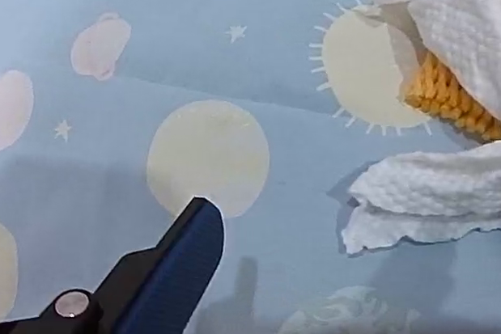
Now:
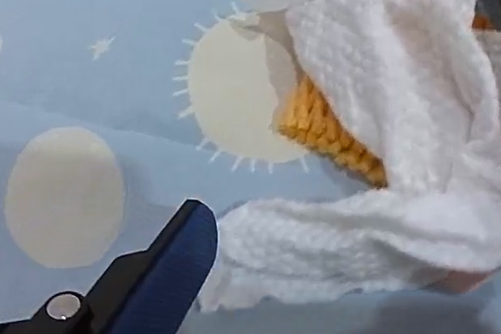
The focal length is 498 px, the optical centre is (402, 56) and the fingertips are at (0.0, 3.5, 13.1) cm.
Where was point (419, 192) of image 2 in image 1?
out of view
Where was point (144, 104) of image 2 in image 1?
[282, 81]
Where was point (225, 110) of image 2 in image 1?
[357, 85]
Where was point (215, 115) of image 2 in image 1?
[349, 89]
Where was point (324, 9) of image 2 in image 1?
[446, 0]
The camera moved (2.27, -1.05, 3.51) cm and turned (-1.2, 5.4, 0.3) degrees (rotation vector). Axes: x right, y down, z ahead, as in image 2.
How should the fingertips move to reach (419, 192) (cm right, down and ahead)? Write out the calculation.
Match in image 1: out of view, so can't triangulate
Estimated depth ≈ 12.4 cm
Right of the camera = (x - centre x) · depth / focal length = (419 - 402) · 12.4 / 498 = 0.4 cm
Down from the camera = (y - centre y) · depth / focal length = (192 - 56) · 12.4 / 498 = 3.4 cm
From the fingertips = (right, down, depth) - fingertips = (0.4, 3.4, 12.4) - (0.0, 3.5, 13.1) = (0.4, -0.1, -0.7) cm
Would the fingertips close on that exact spot? yes
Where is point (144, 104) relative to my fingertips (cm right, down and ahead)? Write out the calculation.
Match in image 1: (282, 81)
Lens distortion: too large to triangulate
Estimated depth ≈ 15.5 cm
Right of the camera ≈ -8.9 cm
Down from the camera ≈ 1.7 cm
From the fingertips = (right, down, depth) - fingertips = (-8.9, 1.7, 15.5) - (0.0, 3.5, 13.1) = (-8.9, -1.8, 2.4) cm
Would the fingertips close on that exact spot? no
